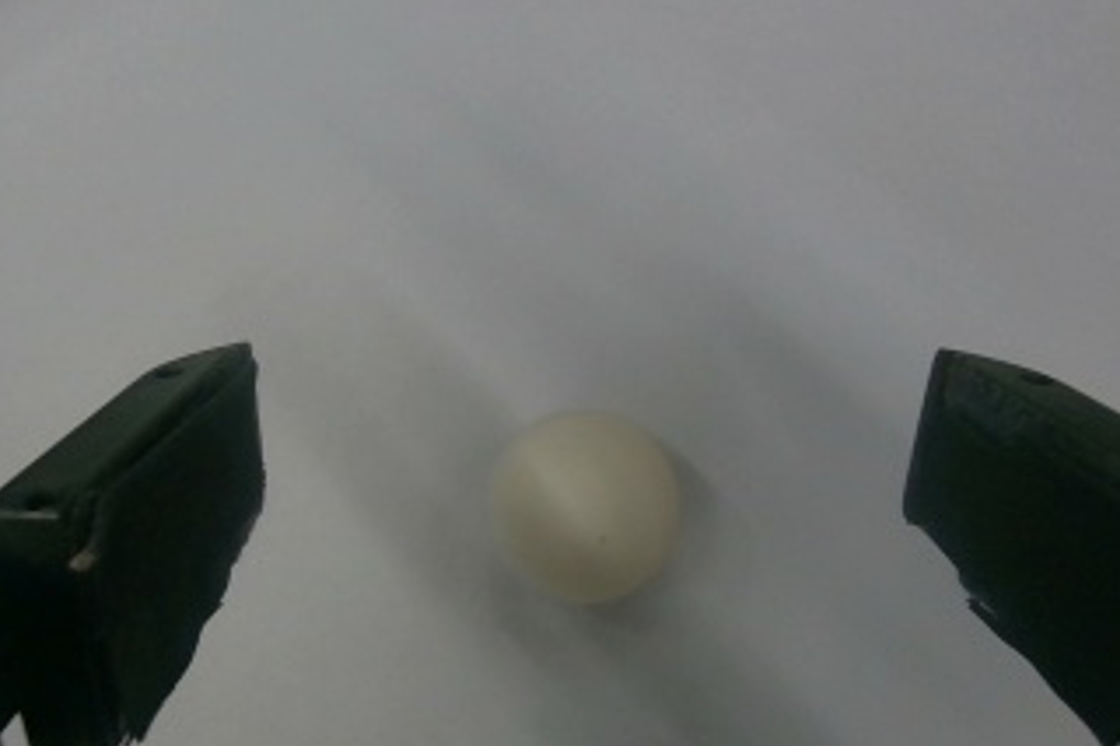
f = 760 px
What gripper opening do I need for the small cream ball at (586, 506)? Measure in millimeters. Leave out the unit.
38

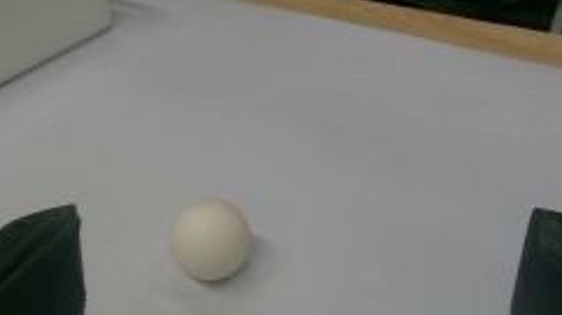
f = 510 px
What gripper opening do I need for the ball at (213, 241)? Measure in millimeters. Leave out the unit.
40

